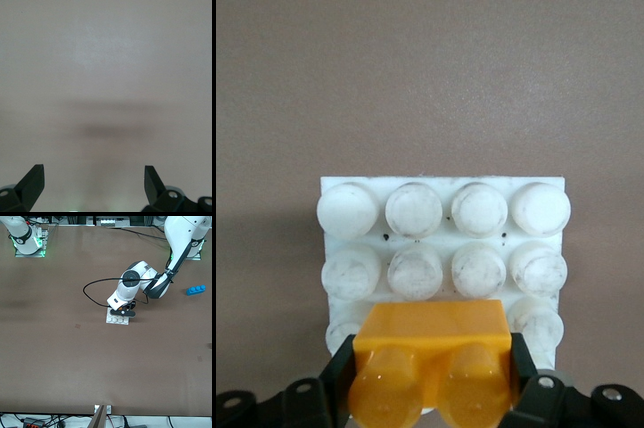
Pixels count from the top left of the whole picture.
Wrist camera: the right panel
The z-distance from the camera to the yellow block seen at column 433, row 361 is 131 mm.
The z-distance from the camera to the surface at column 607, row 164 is 181 mm.
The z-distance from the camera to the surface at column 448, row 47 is 172 mm.
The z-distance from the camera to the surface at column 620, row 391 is 98 mm.
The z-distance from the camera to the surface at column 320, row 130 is 178 mm.
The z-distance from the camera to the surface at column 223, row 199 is 183 mm.
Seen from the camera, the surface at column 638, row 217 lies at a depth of 185 mm.
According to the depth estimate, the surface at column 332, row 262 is 159 mm from the camera.
